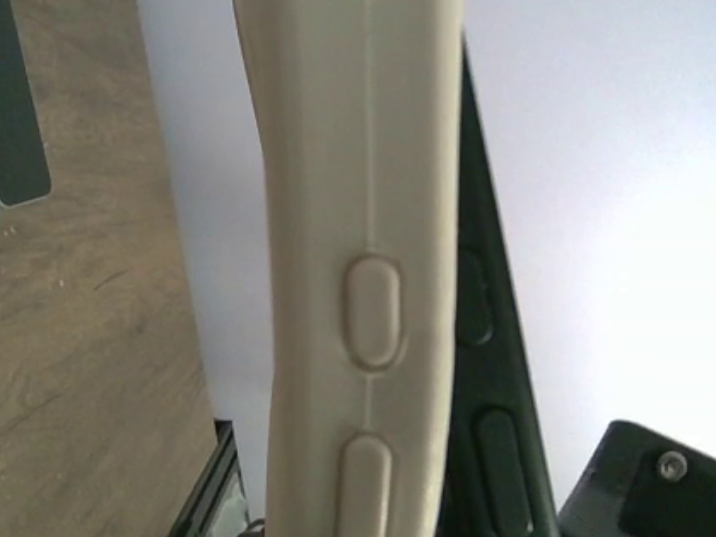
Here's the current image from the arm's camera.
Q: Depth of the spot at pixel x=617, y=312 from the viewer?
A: Approximately 31.8 in
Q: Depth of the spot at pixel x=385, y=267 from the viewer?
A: Approximately 2.0 in
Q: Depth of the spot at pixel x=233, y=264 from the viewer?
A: Approximately 31.9 in
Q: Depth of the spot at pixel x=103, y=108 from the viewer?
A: Approximately 23.0 in
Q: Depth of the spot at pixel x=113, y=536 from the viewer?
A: Approximately 19.5 in
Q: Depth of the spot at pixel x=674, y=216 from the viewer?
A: Approximately 30.9 in
